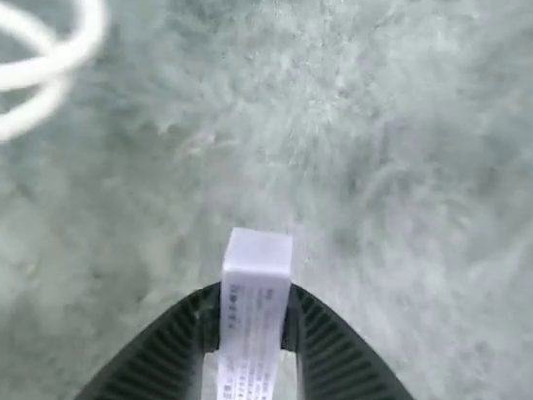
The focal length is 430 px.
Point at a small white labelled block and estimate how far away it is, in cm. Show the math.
Pixel: (257, 271)
Edge pixels: (220, 326), (281, 334)
Size in pixels = sqrt((281 - 220)^2 + (334 - 326)^2) = 62 px
Real size ≈ 1.8 cm
Depth = focal length * real size / size in pixels = 430 * 1.8 / 62 = 12.5 cm
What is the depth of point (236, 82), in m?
0.170
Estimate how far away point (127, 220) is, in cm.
19.2
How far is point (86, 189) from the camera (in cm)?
18.7
